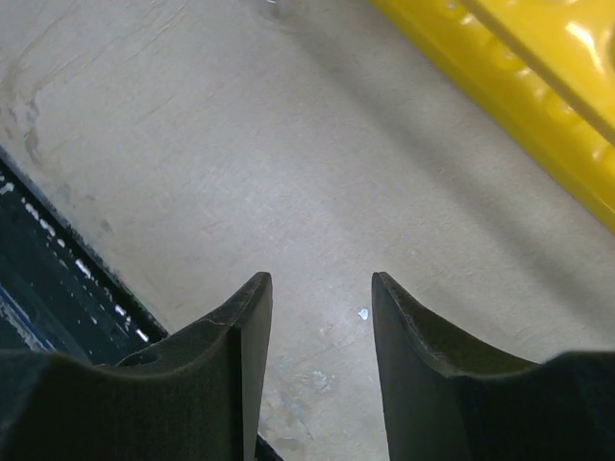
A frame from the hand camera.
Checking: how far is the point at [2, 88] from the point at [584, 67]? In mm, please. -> roughly 314 millimeters
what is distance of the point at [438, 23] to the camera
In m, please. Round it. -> Roughly 0.17 meters from the viewpoint.
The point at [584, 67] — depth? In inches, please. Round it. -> 4 inches, roughly.
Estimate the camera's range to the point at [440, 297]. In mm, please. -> Maybe 197 millimeters.
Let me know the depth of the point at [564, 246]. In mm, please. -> That's 177 millimeters.
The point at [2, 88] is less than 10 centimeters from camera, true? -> No.
